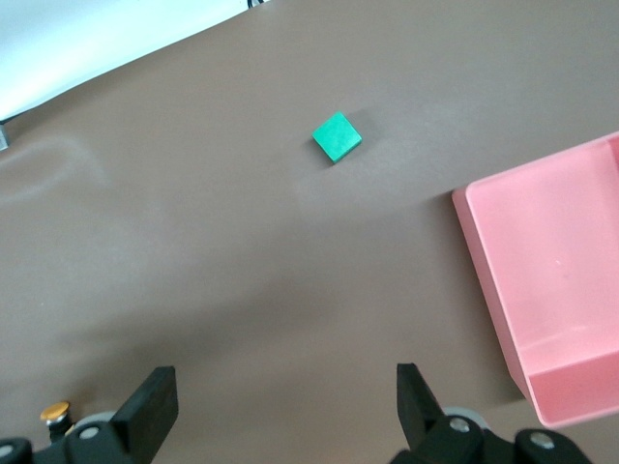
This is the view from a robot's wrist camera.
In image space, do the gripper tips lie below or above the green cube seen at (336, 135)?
below

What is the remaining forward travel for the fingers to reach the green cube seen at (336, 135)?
35.8 cm

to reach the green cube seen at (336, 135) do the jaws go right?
yes

